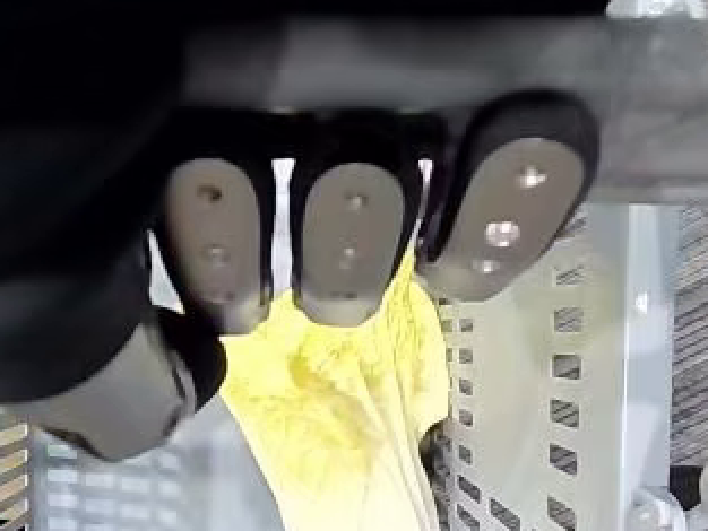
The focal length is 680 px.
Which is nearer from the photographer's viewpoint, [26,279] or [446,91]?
[26,279]

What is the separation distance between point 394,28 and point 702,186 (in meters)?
0.04

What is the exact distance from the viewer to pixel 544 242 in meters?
0.09

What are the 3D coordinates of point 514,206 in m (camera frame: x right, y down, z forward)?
(0.017, -0.006, 0.081)

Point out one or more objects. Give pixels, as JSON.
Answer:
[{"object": "pale yellow cabbage", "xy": [349, 459]}]

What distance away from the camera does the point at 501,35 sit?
0.07 metres

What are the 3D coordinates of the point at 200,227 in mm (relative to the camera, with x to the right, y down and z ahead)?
(-17, -4, 76)

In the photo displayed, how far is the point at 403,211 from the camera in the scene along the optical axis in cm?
7.9

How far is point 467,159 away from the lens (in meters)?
0.07

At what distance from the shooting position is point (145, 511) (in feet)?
1.05

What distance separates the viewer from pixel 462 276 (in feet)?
0.31

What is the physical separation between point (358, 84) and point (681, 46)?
0.03 meters

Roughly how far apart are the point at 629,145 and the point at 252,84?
0.04 meters

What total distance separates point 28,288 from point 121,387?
29 mm

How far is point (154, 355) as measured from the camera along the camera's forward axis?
0.08 meters

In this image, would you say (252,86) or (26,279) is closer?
(26,279)

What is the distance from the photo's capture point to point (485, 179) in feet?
0.25
